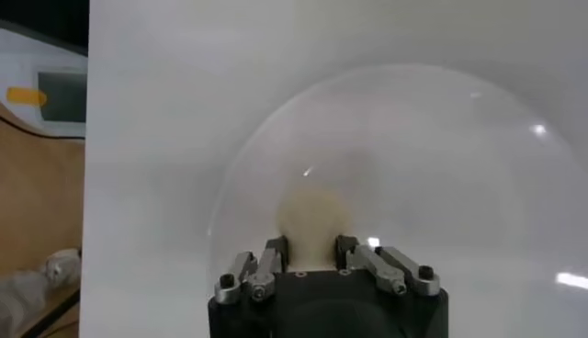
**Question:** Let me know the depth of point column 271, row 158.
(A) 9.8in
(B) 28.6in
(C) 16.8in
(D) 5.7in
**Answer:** A

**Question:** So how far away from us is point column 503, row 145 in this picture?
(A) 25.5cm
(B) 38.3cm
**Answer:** A

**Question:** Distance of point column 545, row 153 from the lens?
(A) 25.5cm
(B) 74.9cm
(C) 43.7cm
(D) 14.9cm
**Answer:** A

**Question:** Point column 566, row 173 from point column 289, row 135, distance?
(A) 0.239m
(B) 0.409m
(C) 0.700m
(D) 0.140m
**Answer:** A

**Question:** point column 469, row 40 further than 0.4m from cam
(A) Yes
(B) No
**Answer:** B

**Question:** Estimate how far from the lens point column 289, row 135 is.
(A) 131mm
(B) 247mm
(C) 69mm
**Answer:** B

